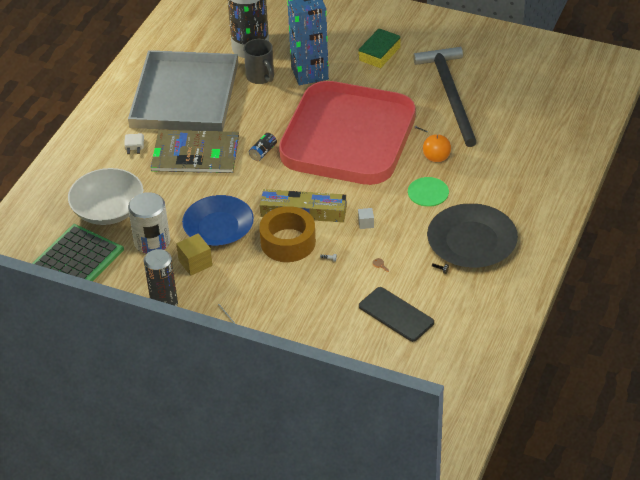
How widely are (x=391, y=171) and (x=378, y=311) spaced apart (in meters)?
0.394

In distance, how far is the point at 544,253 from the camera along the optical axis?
3045 mm

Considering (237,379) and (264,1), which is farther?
(264,1)

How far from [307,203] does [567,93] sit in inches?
27.04

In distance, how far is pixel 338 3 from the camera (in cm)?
364.9

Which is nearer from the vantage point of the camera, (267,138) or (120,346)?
(120,346)

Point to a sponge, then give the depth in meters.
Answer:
(379, 48), 3.469 meters

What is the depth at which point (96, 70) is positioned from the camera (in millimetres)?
4580

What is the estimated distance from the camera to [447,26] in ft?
11.722

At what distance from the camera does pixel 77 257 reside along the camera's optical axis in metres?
3.055

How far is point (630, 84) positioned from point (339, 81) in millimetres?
653

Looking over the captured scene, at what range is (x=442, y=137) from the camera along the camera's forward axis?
3.218 meters

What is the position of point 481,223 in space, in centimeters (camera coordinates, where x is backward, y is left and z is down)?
(-310.5, -33.0, -3.4)

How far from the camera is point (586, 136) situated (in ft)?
10.782

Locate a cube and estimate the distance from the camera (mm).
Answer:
(194, 254), 3004 mm

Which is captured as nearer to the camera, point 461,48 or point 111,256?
point 111,256

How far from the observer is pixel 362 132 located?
3314mm

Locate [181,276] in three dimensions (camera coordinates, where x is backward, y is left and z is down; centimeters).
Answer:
(-303.3, 27.7, 7.3)

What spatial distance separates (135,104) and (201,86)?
0.531 ft
